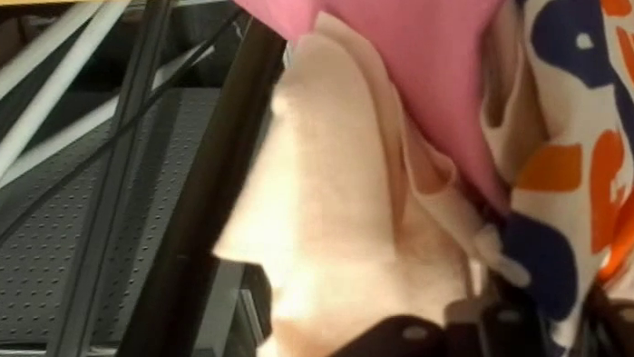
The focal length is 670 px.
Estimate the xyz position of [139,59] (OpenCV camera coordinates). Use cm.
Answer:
(-33.4, -22.7, 134.3)

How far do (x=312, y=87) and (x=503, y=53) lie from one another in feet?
0.155

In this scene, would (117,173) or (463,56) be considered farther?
(117,173)

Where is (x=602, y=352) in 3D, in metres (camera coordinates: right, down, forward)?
(0.056, 0.034, 0.123)

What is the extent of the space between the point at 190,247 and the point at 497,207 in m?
0.179

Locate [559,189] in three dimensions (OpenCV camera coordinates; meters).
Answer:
(0.051, 0.002, 0.136)

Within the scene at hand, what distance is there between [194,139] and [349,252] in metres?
1.323

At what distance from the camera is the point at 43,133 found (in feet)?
4.867

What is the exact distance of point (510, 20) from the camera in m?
0.154

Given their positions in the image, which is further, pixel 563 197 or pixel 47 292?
pixel 47 292

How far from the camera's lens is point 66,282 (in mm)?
1049

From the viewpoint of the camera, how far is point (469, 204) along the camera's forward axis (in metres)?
0.156

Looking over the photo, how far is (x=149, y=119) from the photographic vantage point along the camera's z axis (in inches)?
57.50

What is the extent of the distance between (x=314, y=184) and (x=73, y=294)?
0.951 meters

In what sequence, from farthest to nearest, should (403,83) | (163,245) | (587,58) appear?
(163,245)
(403,83)
(587,58)

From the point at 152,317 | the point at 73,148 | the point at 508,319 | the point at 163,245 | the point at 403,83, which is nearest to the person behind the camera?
the point at 508,319

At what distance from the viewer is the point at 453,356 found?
0.120 meters

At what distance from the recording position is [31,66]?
1.200 metres

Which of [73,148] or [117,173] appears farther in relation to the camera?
[73,148]

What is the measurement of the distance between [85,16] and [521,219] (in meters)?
1.305

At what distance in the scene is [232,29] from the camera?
5.530 ft

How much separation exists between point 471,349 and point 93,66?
1.602 meters

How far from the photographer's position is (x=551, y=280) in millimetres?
131
